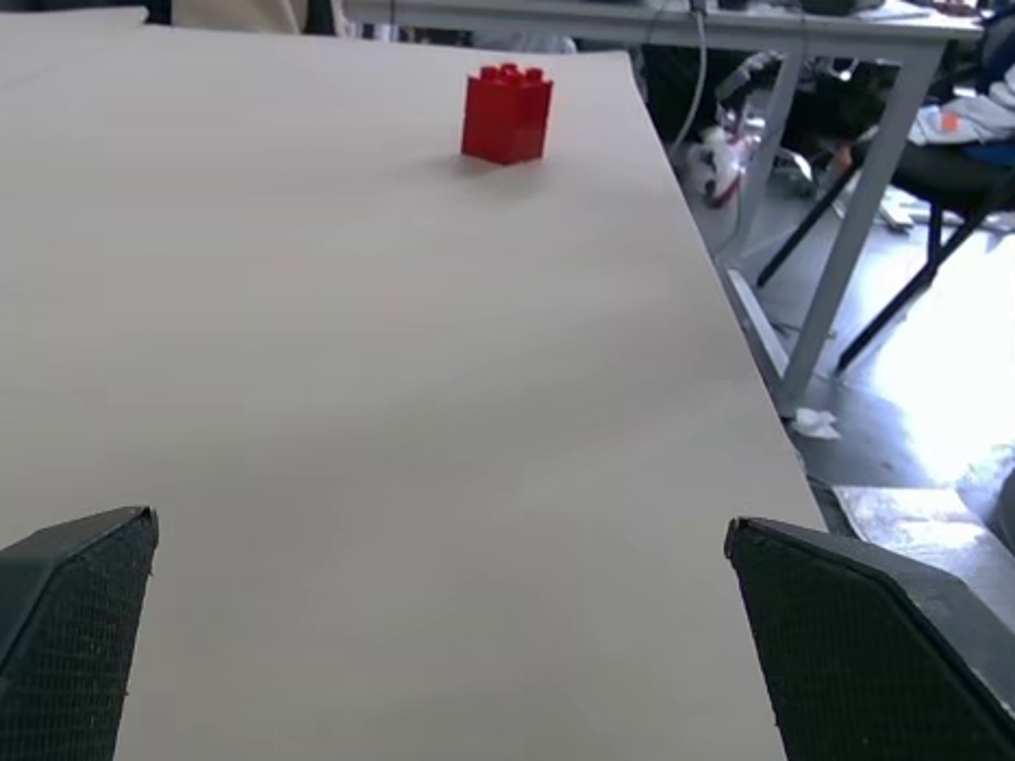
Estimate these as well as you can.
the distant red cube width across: 4.5 centimetres
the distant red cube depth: 43.3 centimetres
